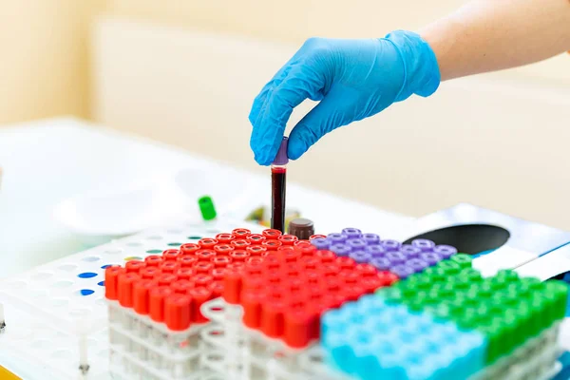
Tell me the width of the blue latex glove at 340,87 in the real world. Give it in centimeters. 8 centimetres.
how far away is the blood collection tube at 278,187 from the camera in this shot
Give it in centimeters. 92 centimetres.
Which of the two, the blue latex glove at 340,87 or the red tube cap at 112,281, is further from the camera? The blue latex glove.
